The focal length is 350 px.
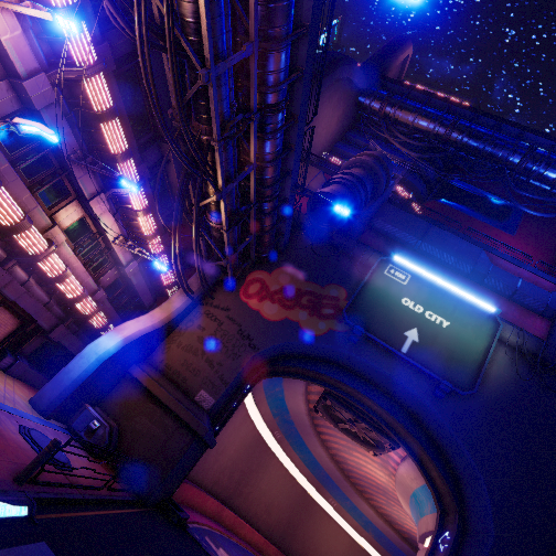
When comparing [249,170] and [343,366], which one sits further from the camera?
[343,366]

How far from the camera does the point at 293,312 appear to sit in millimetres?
21368

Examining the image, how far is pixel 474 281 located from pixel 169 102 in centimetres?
2293

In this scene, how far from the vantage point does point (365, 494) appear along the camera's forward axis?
43.0 m

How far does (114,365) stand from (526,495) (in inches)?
791

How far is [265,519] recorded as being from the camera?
37427mm

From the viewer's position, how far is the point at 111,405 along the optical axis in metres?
17.5

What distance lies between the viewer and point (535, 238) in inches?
1563

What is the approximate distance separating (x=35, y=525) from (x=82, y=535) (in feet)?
5.76

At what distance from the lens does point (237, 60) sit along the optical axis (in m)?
11.1

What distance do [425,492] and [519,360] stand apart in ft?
34.2

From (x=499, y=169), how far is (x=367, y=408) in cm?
3196

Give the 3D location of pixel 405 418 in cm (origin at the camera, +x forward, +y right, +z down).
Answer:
(2113, 726, 807)

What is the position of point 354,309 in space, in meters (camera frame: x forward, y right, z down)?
(21.04, 4.41, 1.80)

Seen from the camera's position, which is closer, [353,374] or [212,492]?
[353,374]

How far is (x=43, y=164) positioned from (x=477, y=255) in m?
27.0

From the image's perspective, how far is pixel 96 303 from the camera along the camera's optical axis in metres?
17.5

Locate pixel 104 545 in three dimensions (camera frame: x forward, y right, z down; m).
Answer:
(9.07, -4.52, 6.92)

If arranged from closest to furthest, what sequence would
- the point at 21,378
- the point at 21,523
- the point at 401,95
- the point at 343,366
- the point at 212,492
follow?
the point at 21,523, the point at 21,378, the point at 343,366, the point at 212,492, the point at 401,95

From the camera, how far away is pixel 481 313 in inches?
844

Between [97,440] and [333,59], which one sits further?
[333,59]

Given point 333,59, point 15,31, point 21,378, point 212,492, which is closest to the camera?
point 15,31

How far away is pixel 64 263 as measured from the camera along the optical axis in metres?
14.5
